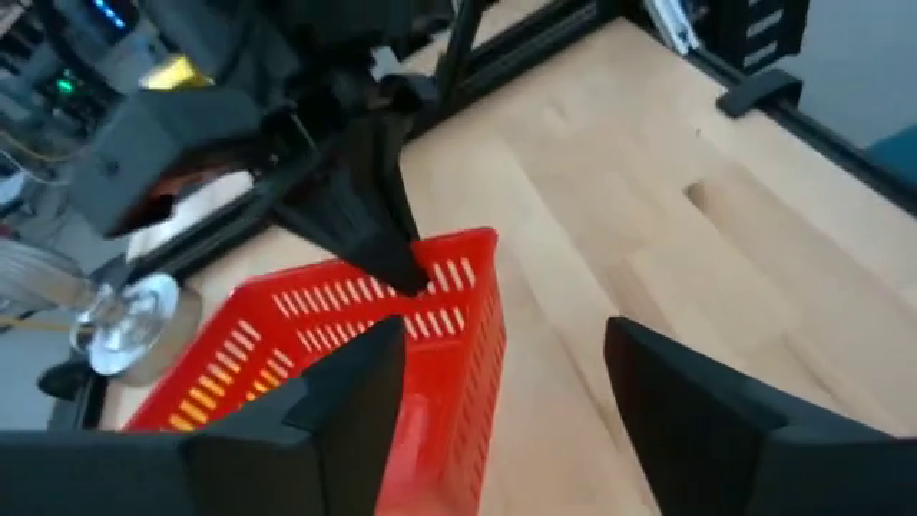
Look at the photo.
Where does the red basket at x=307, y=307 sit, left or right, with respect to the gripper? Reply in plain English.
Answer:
To center on the red basket, the arm must translate left.
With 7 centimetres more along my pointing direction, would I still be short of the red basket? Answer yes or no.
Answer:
Yes.
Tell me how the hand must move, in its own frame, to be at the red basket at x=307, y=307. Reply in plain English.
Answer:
In the gripper frame, the offset from the fingertips to the red basket at x=307, y=307 is 9.4 centimetres left, 5.2 centimetres down and 12.9 centimetres forward.
